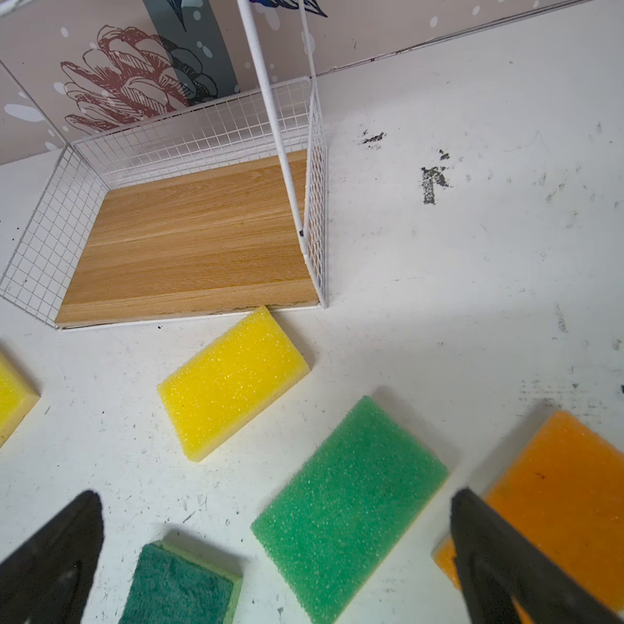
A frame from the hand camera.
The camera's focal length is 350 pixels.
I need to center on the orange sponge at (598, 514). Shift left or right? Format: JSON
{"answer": "right"}
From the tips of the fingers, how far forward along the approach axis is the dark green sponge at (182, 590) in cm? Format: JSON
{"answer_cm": 6.4}
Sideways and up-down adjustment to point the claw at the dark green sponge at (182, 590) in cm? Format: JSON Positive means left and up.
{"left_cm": 5.9, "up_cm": -16.7}
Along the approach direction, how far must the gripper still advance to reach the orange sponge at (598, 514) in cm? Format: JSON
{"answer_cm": 5.8}
